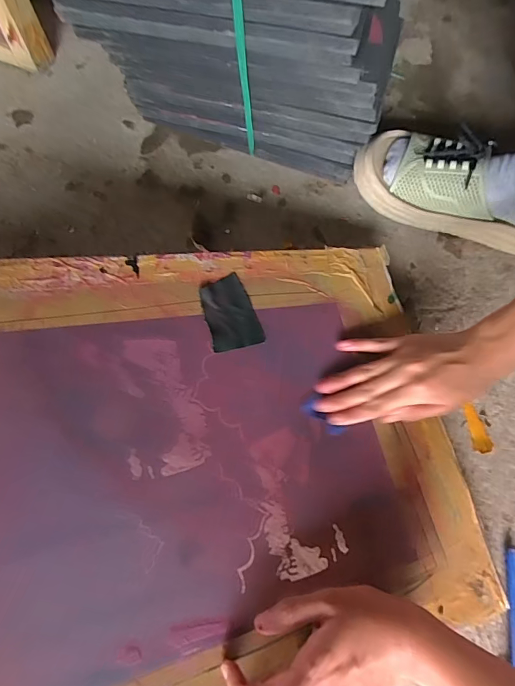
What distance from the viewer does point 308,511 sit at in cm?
32.7

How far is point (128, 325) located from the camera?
1.093 feet

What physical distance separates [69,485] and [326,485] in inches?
7.79

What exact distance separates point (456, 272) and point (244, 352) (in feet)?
0.944

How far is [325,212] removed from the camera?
0.508 meters

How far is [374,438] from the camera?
36.8 centimetres

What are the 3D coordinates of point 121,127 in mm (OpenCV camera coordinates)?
(-182, -288, 546)

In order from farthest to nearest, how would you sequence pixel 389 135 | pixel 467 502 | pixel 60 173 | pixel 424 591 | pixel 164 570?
1. pixel 60 173
2. pixel 389 135
3. pixel 467 502
4. pixel 424 591
5. pixel 164 570

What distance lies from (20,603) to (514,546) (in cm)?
41.5

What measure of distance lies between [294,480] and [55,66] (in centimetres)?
65.0

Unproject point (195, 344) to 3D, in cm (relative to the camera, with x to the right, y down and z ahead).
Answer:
(-5.2, 0.1, 34.7)

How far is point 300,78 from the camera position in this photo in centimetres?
39.9

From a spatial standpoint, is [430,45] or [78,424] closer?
[78,424]

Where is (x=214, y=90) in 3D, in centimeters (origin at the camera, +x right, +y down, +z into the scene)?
(-4.7, -27.3, 44.3)

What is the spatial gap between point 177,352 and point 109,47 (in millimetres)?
335

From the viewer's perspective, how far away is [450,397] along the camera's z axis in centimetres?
35.4

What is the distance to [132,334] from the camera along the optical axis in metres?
0.332

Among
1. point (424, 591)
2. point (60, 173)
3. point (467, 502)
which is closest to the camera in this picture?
point (424, 591)

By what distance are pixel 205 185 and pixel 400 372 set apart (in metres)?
0.336

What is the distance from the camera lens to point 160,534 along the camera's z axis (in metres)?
0.288

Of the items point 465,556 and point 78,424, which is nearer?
point 78,424

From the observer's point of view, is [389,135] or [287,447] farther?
[389,135]

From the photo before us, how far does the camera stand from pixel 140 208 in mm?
520
